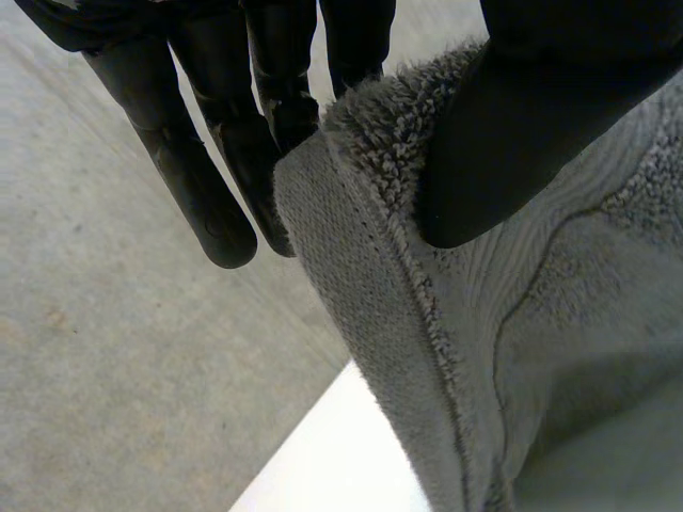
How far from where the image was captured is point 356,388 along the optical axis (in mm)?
686

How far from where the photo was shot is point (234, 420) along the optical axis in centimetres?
70.6

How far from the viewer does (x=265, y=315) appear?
74.6 centimetres

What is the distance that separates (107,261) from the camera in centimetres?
65.8

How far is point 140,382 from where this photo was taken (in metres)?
0.658

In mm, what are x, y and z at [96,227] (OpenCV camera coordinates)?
(-389, -51, 658)

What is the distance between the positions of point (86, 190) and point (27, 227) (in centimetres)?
9.9

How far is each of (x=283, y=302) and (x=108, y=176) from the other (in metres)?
0.355

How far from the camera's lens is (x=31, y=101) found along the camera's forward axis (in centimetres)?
64.1

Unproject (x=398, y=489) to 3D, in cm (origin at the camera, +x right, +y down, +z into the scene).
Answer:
(5.9, 24.1, 43.7)

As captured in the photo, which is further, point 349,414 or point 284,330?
point 284,330

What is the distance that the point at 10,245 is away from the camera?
0.612 meters

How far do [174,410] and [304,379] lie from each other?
22.2cm

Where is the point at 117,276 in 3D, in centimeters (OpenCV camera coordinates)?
(-35.7, 2.7, 66.2)

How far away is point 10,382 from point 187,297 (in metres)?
0.266

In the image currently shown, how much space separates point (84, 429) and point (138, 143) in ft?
1.501

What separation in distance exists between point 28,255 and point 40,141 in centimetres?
17.8

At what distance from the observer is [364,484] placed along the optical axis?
0.481 m

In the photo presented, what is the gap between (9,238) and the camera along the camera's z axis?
61.2cm
